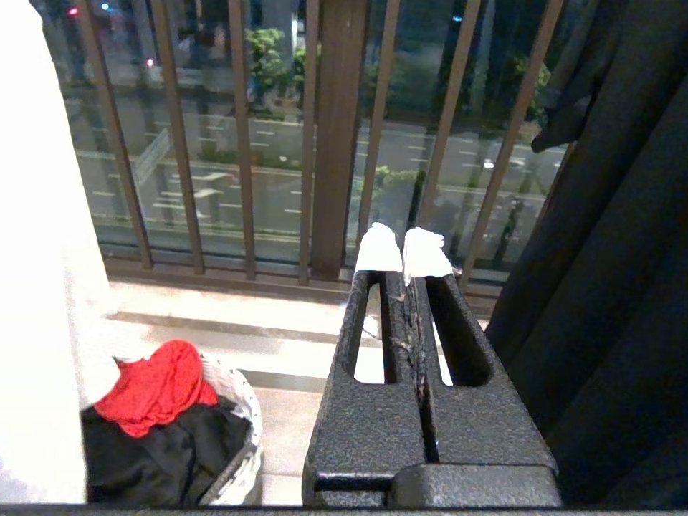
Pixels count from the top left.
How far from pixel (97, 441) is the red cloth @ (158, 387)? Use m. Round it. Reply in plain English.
Measured point to point, the red cloth @ (158, 387) and pixel (97, 441) are 0.13 m apart.
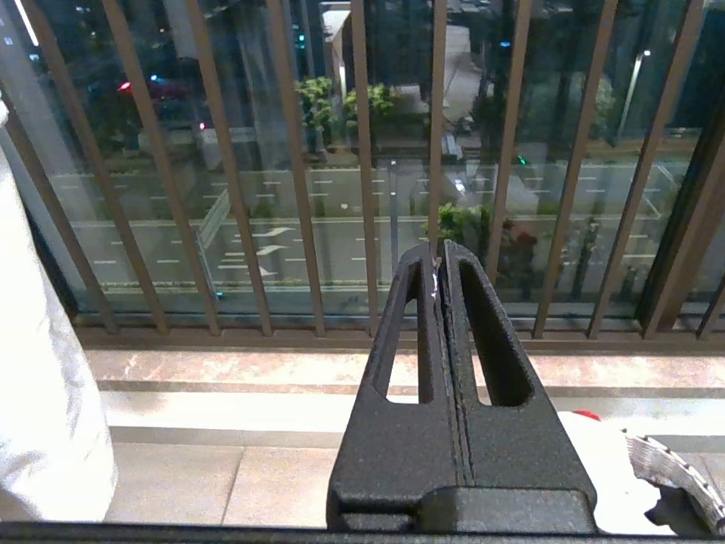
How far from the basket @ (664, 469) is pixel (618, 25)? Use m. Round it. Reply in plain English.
Measured point to point, pixel (618, 25) and the basket @ (664, 469) are 0.77 m apart.
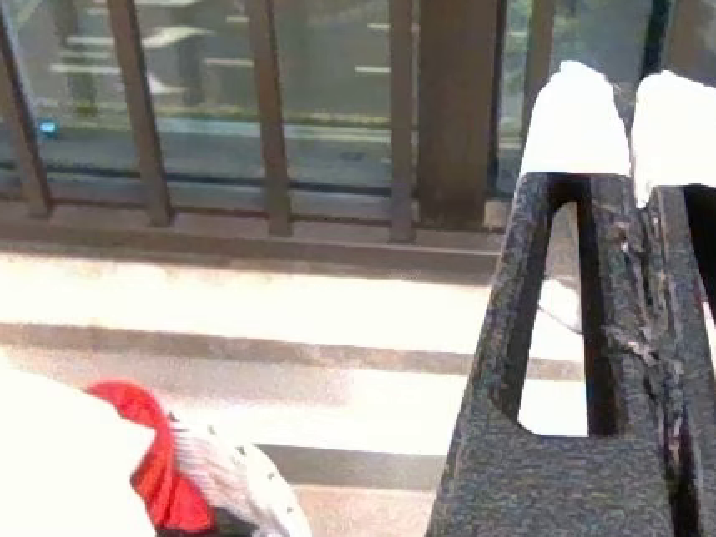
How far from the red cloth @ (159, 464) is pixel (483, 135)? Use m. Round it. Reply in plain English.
Measured point to point, pixel (483, 135) and the red cloth @ (159, 464) are 0.43 m apart.
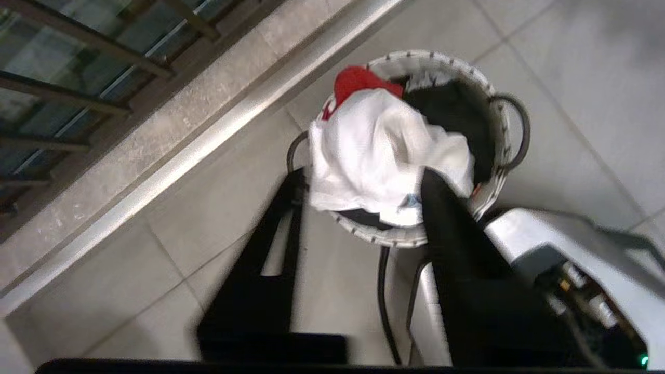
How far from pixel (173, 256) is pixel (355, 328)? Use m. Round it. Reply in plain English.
Measured point to point, pixel (355, 328) and pixel (173, 256) are 0.65 m apart.
